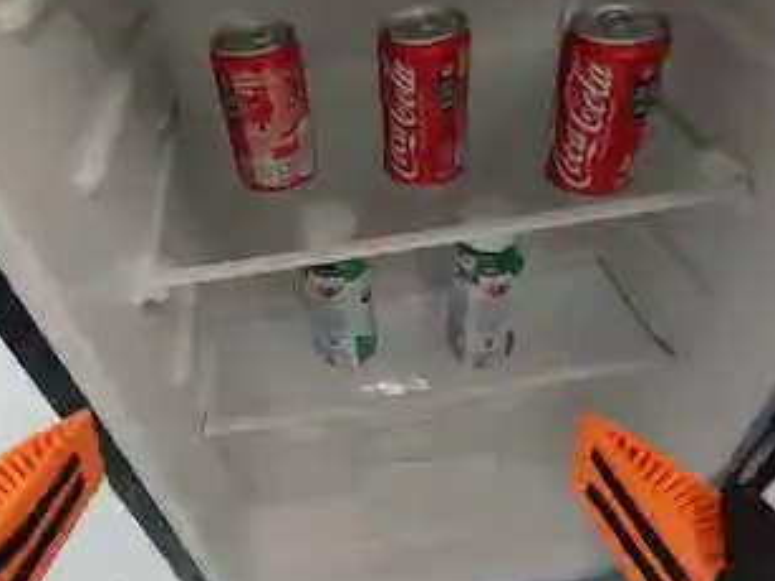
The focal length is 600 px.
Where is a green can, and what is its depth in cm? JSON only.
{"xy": [342, 309], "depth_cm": 49.1}
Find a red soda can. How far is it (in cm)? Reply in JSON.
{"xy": [256, 61], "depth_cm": 36.8}
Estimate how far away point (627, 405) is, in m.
0.58
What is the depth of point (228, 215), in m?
0.47
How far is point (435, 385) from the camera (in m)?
0.52
